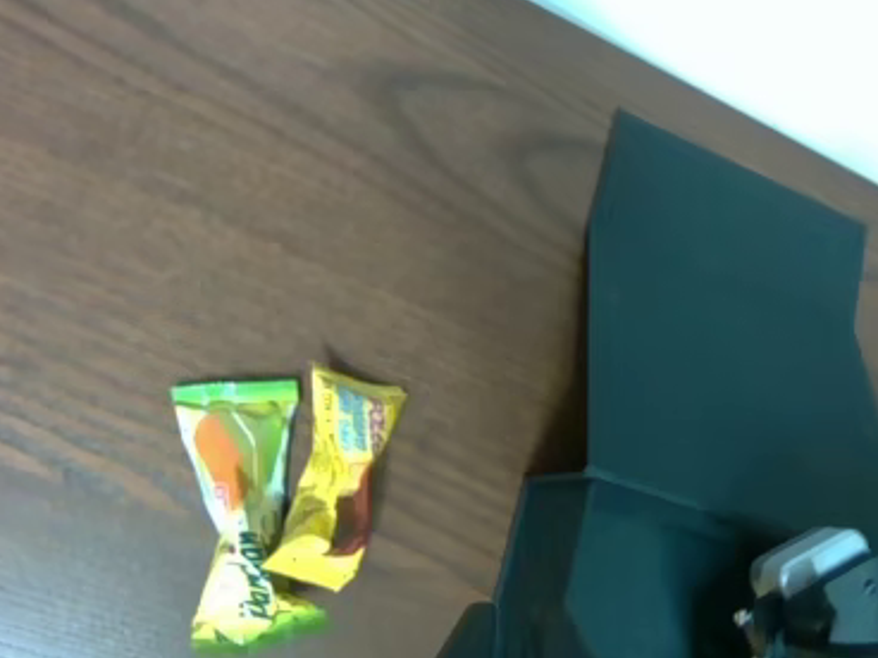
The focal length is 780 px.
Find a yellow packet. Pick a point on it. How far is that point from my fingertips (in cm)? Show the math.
Where the fingertips would meet: at (504, 641), depth ≈ 9.5 cm
Yellow packet: at (318, 556), depth ≈ 34.6 cm
Ahead = object depth − fingertip depth = 34.6 − 9.5 = 25.1 cm
Right of the fingertips ≈ -8.5 cm
Down from the fingertips ≈ 5.1 cm
Straight-line distance = √(ahead² + right² + down²) = √(25.1² + (-8.5)² + 5.1²) = 27.0 cm
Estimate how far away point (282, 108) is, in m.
0.413
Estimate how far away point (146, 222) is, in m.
0.381
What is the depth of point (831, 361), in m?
0.479
